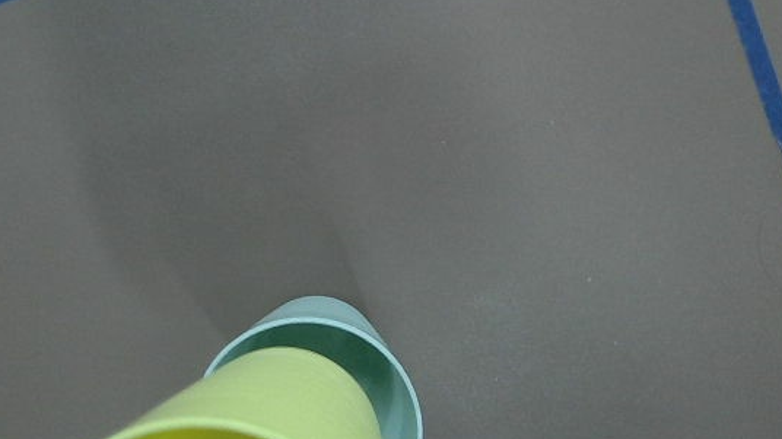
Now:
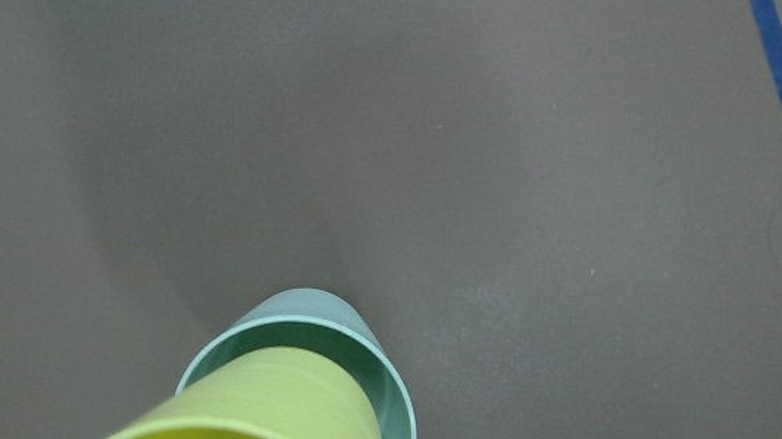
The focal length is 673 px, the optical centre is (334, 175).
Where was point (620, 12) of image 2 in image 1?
[612, 34]
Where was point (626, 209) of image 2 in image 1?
[621, 219]
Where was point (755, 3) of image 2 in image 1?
[739, 25]
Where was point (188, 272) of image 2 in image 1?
[206, 280]
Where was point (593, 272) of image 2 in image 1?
[590, 279]
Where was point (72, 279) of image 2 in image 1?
[96, 287]
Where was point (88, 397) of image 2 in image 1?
[110, 400]
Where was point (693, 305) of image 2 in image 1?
[687, 311]
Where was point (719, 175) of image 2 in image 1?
[709, 187]
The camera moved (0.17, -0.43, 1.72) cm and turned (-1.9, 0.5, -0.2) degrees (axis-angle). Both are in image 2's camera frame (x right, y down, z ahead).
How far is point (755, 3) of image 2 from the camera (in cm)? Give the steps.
Same point in image 1: (739, 25)
Lens distortion: small
Corrected for the turn = (739, 25) rotated by (1.9, -0.5, 0.2) degrees = (735, 4)
Shift in x = 735 - 755 = -20 px
Pixels from centre = 735 - 334 = 401 px
Depth = (focal length · move right - pixels from centre · move ahead) / shift = (673 · 0.17 - 401 · 1.72) / (-20) = (114.41 - 689.72) / (-20) = -575.31 / (-20) = 28.8 cm
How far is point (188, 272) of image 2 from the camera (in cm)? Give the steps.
Same point in image 1: (206, 280)
Lens distortion: small
Corrected for the turn = (206, 280) rotated by (1.9, -0.5, 0.2) degrees = (200, 257)
Shift in y = 257 - 272 = -15 px
Pixels from centre = 257 - 175 = 82 px
Depth = (focal length · move down - pixels from centre · move ahead) / shift = (673 · (-0.43) - 82 · 1.72) / (-15) = (-289.39 - 141.04) / (-15) = -430.43 / (-15) = 28.7 cm
